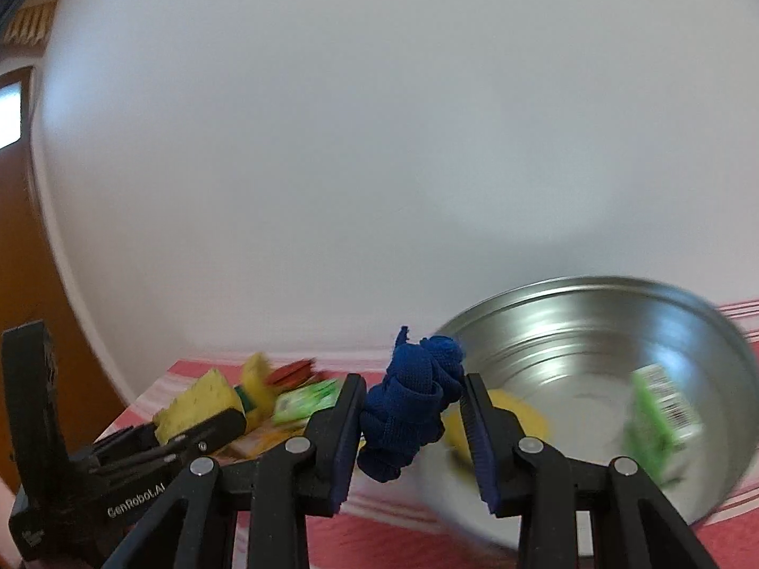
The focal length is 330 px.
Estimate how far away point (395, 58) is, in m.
0.254
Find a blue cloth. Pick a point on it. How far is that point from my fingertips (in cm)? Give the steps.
Where the fingertips would meet: pixel (408, 387), depth ~ 12.9 cm
Blue cloth: pixel (399, 418), depth ~ 9.3 cm
Forward = object depth - fingertip depth = 9.3 - 12.9 = -3.6 cm
Right of the fingertips ~ -0.3 cm
Down from the fingertips ~ 0.0 cm
Straight-line distance = sqrt(forward**2 + right**2 + down**2) = sqrt((-3.6)**2 + (-0.3)**2 + 0.0**2) = 3.6 cm
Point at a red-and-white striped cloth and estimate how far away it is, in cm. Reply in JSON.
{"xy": [381, 561], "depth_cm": 14.6}
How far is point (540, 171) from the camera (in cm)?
27.0
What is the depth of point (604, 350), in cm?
24.6
